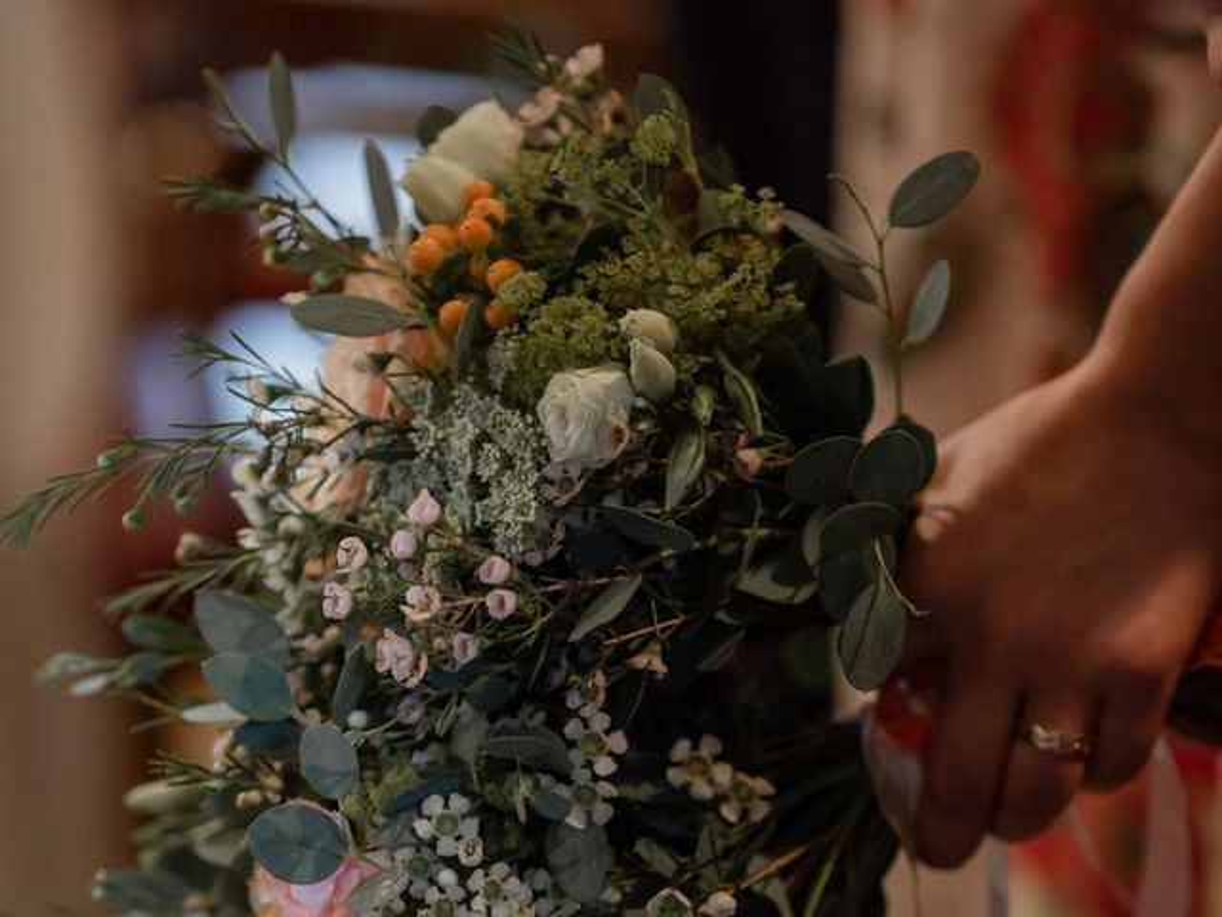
The real-world distance between the eucalyptus leaf @ (x=348, y=316) and point (x=541, y=524) is approximately 7.3 centimetres.
The image puts the cluster of orange berries at a depth of 54.4 centimetres.
The white rose @ (x=464, y=159) appears at a camera distance of 57.6 centimetres.
